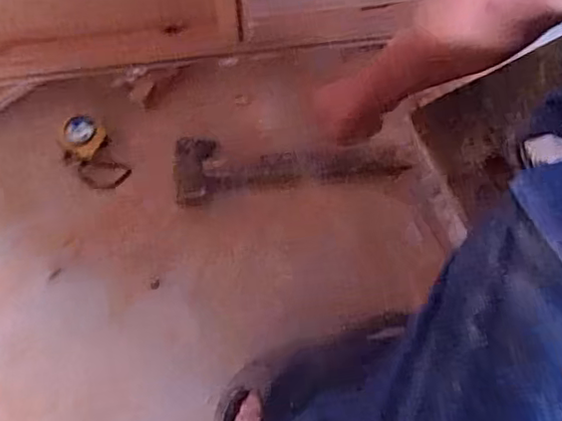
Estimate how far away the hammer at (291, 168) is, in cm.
79.9
